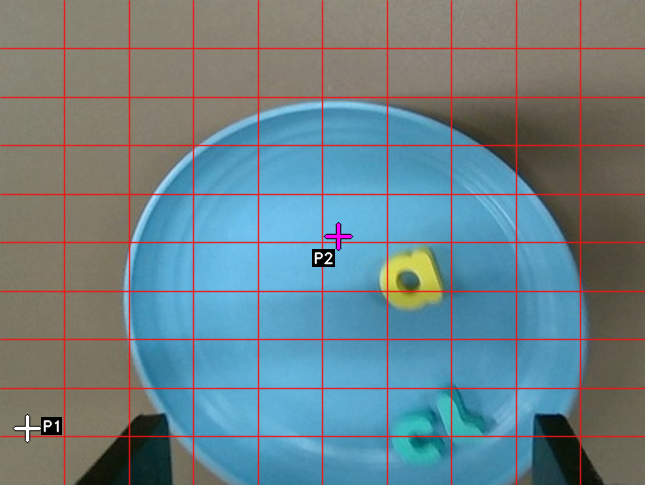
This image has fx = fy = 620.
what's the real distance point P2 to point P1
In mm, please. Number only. 208
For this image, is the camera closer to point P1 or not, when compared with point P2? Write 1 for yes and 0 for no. 0
